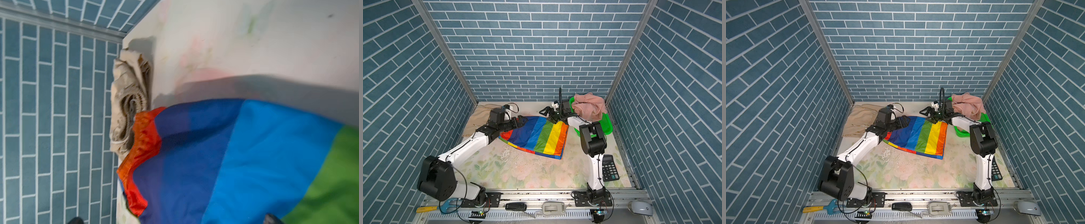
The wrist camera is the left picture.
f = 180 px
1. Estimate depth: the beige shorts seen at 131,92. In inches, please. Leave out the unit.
15.7
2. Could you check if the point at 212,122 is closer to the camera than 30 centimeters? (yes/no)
yes
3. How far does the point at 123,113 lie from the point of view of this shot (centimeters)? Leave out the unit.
42.1
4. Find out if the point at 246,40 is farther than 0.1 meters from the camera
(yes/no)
yes
